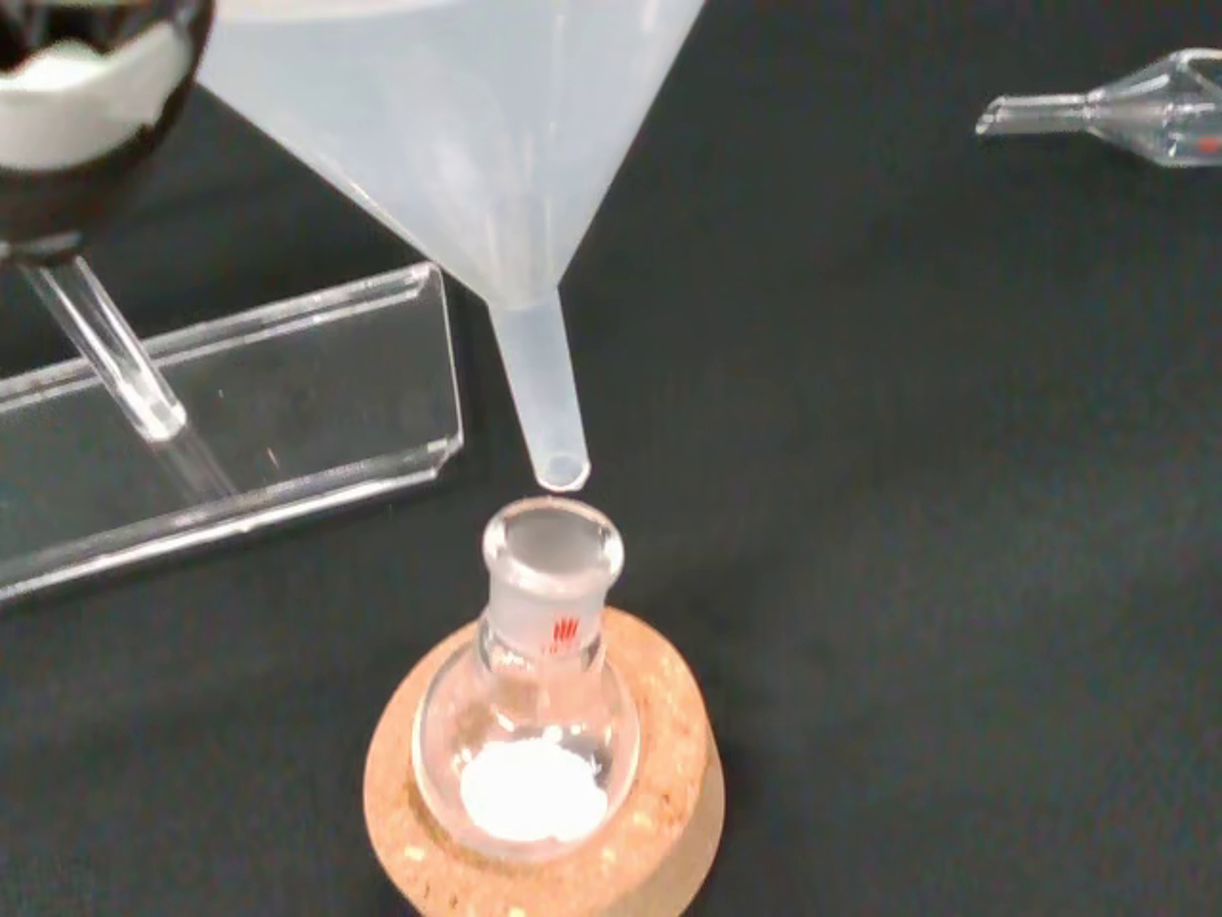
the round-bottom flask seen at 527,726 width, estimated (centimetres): 4.0
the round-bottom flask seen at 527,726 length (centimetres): 7.6
